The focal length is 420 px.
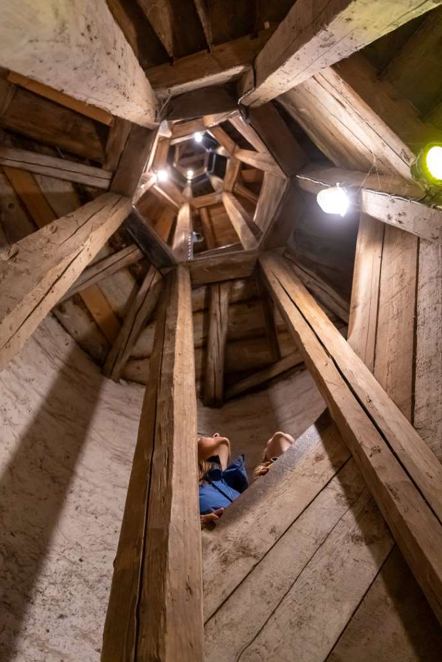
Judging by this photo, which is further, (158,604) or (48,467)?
(48,467)

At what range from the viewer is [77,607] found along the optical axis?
2.03 meters

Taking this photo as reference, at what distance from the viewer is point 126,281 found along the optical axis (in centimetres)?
390

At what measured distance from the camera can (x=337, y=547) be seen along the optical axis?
1.48m

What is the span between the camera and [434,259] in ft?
6.83

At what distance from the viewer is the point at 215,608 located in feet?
4.27

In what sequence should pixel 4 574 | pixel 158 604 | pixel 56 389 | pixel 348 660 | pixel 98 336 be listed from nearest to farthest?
pixel 158 604, pixel 348 660, pixel 4 574, pixel 56 389, pixel 98 336

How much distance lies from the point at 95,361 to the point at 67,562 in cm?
187

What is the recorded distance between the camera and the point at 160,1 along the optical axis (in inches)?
95.8

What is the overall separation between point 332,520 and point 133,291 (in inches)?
114

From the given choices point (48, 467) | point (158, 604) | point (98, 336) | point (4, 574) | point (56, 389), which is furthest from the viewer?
point (98, 336)

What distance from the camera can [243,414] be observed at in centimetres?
391

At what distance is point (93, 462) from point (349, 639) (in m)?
2.07

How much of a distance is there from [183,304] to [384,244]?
1485 millimetres

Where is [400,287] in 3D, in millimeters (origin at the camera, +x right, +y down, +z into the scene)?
(967, -236, 2267)

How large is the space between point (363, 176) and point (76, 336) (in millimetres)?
2607

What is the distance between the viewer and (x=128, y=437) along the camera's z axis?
331 centimetres

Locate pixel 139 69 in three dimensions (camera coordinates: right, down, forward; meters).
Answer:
(-0.40, -1.30, 2.08)

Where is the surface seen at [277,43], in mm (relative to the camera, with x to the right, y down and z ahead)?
(285, -1453, 2122)

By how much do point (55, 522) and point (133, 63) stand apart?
2386mm

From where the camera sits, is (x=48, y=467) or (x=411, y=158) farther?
(x=48, y=467)

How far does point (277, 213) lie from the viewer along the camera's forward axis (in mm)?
3795
